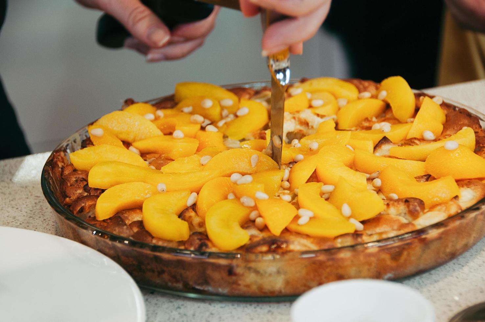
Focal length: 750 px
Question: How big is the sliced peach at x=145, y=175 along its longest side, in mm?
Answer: 72

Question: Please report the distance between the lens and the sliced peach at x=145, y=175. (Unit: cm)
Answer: 41.6

